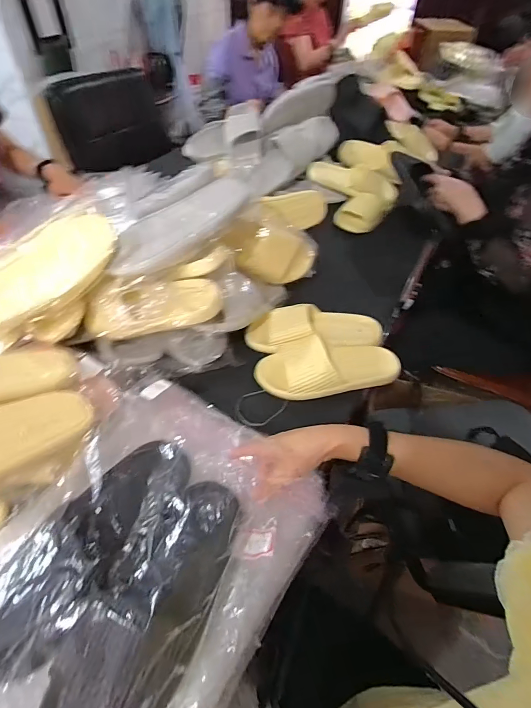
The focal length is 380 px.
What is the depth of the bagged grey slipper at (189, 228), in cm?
61.2
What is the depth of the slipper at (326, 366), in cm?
64.3
